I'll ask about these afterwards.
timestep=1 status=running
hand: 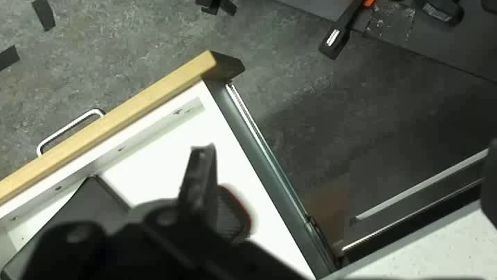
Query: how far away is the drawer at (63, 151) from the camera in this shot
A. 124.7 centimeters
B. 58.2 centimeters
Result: B.
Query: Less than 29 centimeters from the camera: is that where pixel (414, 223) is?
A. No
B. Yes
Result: A.
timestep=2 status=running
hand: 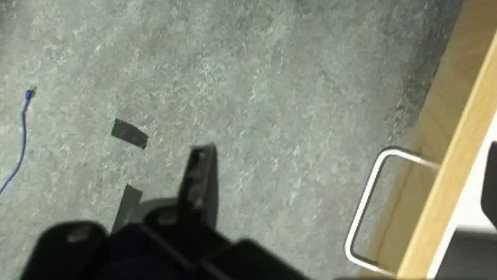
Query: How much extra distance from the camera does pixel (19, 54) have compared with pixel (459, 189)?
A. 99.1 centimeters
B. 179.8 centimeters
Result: A.
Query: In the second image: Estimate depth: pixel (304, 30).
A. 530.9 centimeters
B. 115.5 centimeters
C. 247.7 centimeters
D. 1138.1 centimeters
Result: B.
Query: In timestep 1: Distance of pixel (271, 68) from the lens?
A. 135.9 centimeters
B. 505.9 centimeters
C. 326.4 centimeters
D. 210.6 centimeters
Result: A.
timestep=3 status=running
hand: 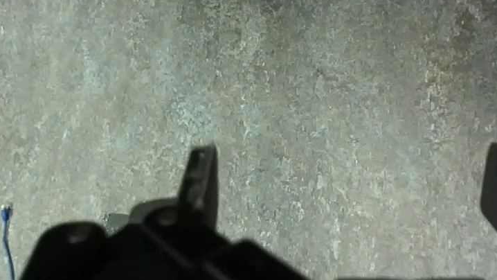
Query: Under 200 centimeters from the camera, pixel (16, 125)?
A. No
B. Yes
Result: B.
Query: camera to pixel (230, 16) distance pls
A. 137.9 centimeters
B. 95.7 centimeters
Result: B.
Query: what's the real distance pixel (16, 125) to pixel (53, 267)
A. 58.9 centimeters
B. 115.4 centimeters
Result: B.
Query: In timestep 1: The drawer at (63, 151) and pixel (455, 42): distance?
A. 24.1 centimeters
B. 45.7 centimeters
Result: B.
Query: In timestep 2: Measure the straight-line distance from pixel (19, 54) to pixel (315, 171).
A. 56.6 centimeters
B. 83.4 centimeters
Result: B.
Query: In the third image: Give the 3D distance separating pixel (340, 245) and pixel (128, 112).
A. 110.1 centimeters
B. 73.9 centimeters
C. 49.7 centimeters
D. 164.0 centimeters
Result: C.
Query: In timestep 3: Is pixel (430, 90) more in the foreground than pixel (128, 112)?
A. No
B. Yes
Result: B.
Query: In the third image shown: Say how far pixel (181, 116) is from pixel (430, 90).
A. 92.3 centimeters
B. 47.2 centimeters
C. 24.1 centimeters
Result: B.
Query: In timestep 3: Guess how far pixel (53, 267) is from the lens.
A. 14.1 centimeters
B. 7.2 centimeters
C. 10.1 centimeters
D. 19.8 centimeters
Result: C.
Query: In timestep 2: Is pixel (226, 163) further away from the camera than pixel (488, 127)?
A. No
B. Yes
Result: B.
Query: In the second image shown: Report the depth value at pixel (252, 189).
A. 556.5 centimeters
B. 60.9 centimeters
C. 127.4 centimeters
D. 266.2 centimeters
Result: C.
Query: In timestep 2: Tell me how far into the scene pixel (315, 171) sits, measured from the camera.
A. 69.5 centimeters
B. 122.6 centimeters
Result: B.
